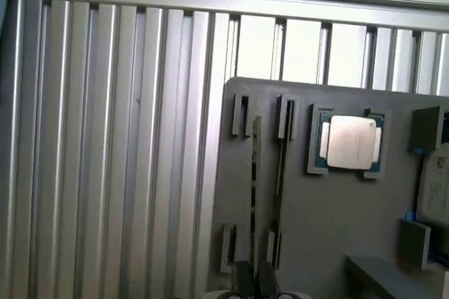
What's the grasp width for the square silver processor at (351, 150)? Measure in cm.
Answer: It measures about 4.0 cm.
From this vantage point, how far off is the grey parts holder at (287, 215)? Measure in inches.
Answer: Around 11.8 in.
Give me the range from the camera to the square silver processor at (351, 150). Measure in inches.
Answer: Depth: 11.2 in.
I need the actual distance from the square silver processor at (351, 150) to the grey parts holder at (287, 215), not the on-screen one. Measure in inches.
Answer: Best guess: 3.0 in.
